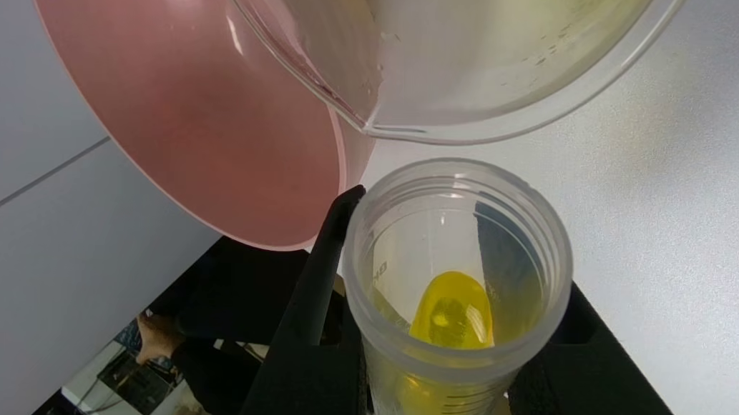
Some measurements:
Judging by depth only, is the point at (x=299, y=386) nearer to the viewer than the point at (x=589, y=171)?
Yes.

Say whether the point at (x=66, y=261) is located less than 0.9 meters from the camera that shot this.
Yes.

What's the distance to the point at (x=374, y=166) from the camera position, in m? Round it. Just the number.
0.27

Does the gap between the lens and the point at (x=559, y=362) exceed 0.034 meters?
Yes.

